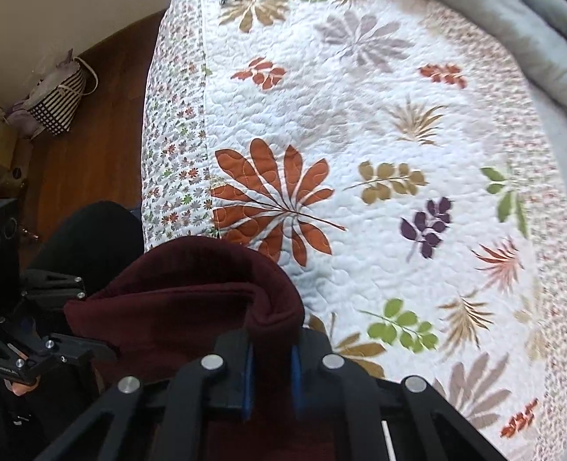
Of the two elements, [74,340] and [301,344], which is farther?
[74,340]

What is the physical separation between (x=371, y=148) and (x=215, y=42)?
0.316 metres

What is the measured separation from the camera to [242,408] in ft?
0.203

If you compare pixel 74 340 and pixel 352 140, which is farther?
pixel 352 140

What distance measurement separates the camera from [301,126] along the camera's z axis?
0.335 m

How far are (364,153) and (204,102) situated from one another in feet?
0.766

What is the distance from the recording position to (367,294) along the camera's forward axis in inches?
11.92

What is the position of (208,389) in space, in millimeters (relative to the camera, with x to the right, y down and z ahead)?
(-22, 47, 68)

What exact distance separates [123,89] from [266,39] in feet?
3.352

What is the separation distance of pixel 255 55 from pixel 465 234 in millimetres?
402

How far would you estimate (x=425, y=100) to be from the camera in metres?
0.338

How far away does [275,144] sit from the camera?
334 mm

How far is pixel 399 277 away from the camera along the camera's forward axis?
30.5 centimetres

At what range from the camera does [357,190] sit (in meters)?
0.318

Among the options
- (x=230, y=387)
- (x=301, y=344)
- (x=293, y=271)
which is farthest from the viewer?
(x=293, y=271)

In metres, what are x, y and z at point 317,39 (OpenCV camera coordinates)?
(0.059, -0.314, 0.359)

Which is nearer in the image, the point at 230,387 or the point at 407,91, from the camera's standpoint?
the point at 230,387

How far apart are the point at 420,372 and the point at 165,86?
57.7 cm

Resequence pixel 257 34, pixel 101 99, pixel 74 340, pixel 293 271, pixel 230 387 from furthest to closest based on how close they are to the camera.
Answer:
pixel 101 99, pixel 257 34, pixel 293 271, pixel 74 340, pixel 230 387

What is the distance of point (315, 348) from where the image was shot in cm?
8.9

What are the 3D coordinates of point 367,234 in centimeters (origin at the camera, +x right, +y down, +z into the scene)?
(10.0, 0.4, 31.2)

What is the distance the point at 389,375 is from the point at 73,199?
125.2 centimetres

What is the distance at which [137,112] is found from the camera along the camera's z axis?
94.7 centimetres
